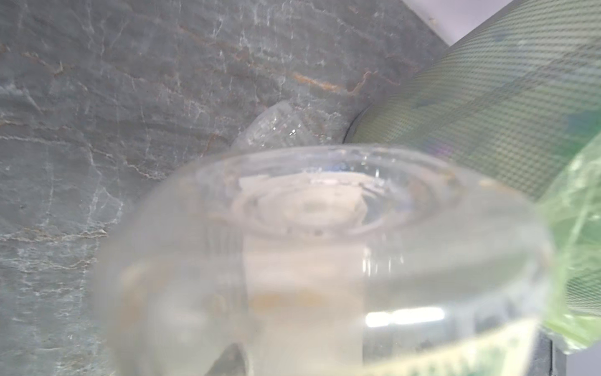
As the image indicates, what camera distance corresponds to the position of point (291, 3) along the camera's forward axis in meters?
0.324

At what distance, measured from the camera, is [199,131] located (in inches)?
10.30

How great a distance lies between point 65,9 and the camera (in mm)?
233

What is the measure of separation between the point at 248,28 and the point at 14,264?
0.257m

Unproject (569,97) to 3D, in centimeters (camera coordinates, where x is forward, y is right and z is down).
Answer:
(12.5, 12.8, -4.0)

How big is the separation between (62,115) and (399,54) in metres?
0.376

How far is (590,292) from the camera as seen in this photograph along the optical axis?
0.126 meters

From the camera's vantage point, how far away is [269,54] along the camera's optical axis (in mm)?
303

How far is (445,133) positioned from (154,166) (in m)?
0.228

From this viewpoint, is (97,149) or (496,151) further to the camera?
(97,149)

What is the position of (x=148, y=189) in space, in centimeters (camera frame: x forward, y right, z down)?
(23.8, -12.0, 0.2)

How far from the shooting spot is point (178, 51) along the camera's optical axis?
264mm

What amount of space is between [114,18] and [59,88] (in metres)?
0.069

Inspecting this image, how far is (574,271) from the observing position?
12.6 cm

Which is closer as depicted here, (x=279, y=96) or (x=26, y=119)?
(x=26, y=119)

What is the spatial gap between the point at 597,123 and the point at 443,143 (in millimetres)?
88

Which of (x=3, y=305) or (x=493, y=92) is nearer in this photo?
(x=493, y=92)

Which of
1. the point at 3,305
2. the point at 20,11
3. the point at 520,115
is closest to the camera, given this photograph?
the point at 520,115

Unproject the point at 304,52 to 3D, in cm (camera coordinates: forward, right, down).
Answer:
(32.3, 0.7, -14.0)

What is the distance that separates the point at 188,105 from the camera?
0.261 m

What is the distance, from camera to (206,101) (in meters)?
0.268

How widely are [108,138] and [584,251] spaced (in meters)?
0.306

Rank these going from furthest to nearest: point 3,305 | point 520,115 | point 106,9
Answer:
point 106,9
point 3,305
point 520,115
